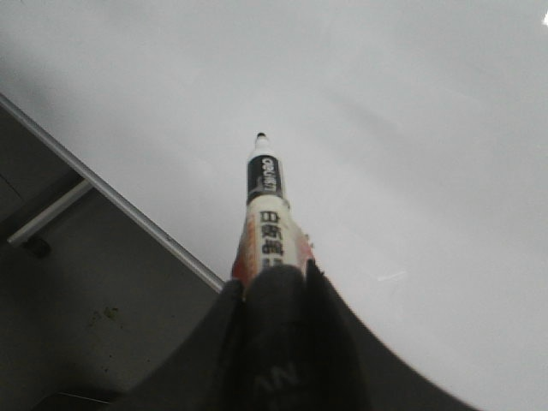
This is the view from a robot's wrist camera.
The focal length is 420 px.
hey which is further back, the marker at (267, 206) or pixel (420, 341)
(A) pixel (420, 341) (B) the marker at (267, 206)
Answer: (A) pixel (420, 341)
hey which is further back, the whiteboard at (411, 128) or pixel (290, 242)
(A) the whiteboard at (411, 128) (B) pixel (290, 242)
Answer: (A) the whiteboard at (411, 128)
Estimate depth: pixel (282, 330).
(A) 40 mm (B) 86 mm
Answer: (B) 86 mm
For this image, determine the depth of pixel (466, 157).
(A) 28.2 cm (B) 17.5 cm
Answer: (A) 28.2 cm
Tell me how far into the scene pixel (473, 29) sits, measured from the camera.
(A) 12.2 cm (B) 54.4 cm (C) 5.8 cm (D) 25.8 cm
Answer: (D) 25.8 cm
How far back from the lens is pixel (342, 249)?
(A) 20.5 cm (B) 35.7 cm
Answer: (B) 35.7 cm
